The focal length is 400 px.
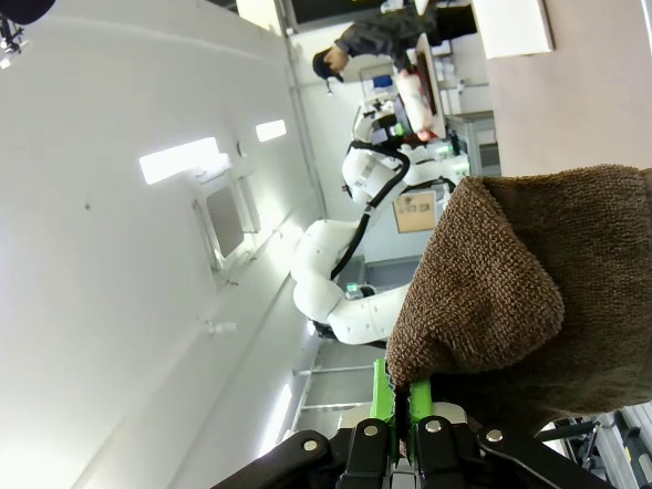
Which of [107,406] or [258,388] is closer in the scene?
[107,406]

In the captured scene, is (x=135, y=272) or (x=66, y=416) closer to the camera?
(x=66, y=416)

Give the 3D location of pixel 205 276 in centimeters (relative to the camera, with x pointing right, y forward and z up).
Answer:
(-85.9, 278.4, -22.0)

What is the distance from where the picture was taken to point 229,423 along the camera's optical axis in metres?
2.623

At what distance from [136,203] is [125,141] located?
38.1cm

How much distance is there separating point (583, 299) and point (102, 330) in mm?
2073

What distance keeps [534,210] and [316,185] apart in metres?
5.630

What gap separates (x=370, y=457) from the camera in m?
0.085

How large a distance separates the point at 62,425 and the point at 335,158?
4778mm

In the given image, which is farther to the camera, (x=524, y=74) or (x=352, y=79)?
(x=352, y=79)

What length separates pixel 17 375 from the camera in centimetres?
122.4

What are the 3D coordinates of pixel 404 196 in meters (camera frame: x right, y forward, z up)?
(0.626, 3.165, 0.387)

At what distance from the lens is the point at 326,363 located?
4.432 meters

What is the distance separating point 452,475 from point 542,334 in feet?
0.181

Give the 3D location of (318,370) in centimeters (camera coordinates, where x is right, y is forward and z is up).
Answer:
(-7.9, 407.1, -130.8)

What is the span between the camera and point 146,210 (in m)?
2.266

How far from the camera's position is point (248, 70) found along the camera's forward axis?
414.8cm

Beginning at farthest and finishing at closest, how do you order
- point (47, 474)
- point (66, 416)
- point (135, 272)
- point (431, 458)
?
1. point (135, 272)
2. point (66, 416)
3. point (47, 474)
4. point (431, 458)

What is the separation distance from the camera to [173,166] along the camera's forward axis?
2.595 m

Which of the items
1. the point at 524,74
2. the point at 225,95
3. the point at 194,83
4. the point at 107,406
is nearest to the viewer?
the point at 524,74

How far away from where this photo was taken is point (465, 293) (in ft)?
0.369

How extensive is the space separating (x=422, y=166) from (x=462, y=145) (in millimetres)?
287

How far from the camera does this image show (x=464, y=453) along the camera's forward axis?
85 millimetres
